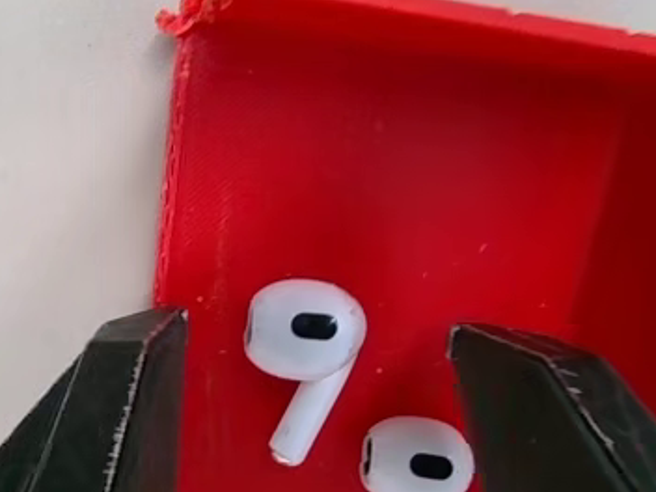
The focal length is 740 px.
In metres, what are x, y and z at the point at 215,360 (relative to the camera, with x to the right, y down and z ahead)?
(-0.018, 0.019, 0.118)

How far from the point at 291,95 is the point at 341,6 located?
0.025 meters

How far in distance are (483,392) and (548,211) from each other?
0.126ft

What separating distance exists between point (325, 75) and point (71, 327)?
5.5cm

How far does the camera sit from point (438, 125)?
117 millimetres

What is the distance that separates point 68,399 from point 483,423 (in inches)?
2.07

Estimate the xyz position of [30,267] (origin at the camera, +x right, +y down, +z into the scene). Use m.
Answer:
(-0.045, 0.003, 0.109)

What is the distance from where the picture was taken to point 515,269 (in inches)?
4.86

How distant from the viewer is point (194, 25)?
10.8 centimetres

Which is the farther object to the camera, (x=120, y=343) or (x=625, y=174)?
(x=625, y=174)

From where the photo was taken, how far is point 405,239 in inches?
4.70

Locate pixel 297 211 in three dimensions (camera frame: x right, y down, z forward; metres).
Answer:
(-0.005, -0.005, 0.116)

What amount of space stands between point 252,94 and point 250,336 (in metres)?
0.037

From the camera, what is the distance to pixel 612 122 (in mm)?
121

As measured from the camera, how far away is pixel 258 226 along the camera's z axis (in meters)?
0.116

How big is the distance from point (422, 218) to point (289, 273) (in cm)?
2.3

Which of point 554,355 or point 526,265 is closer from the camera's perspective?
point 554,355

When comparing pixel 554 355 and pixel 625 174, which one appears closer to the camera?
pixel 554 355

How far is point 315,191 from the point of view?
11.6cm

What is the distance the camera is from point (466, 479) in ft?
0.387

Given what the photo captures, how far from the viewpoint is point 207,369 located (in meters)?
0.118
